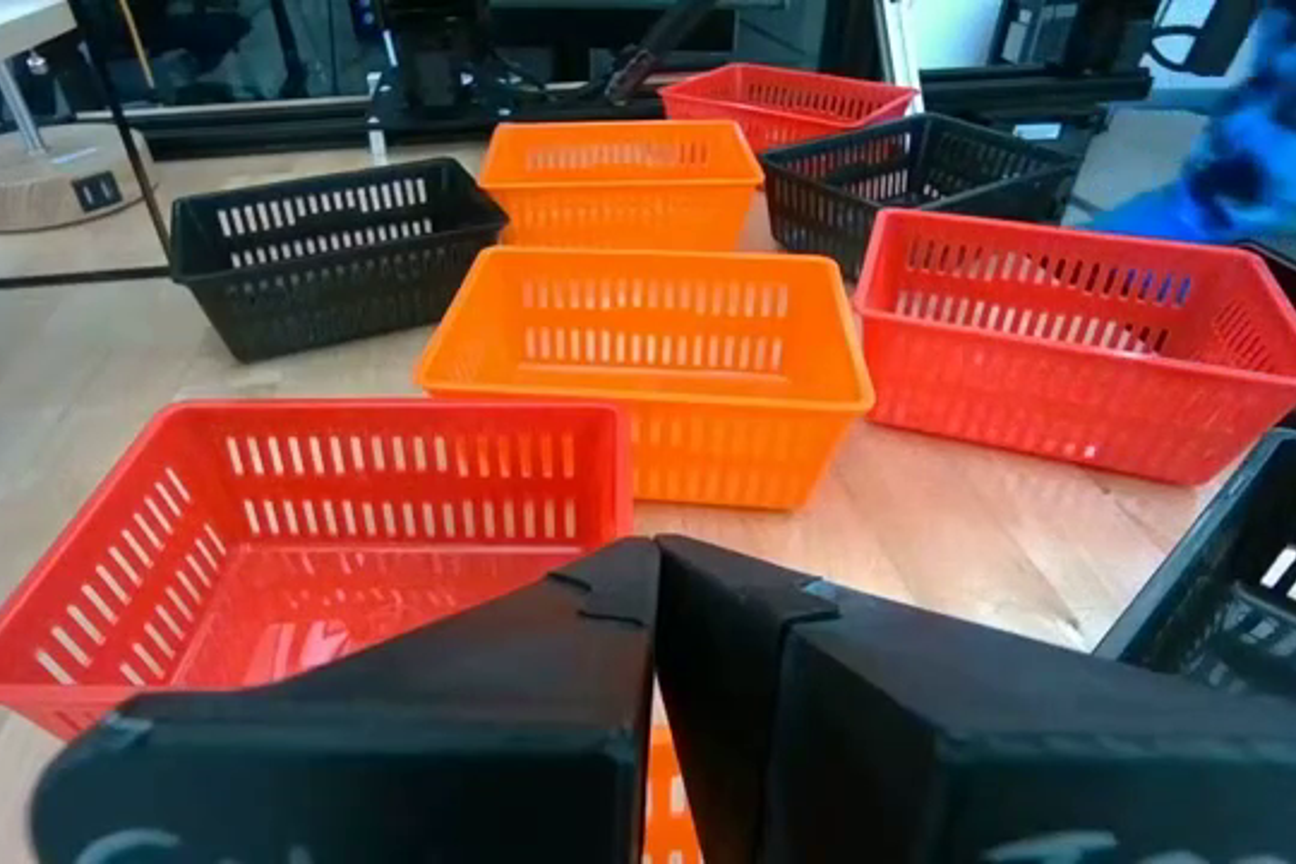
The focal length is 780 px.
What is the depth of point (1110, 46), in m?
0.636
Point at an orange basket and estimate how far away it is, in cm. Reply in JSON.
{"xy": [702, 337], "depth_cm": 36.1}
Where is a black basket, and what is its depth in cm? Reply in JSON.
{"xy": [322, 262], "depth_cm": 36.0}
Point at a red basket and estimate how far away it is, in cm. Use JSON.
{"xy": [1047, 375], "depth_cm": 28.4}
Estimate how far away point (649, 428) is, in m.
0.279
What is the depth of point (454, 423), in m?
0.260
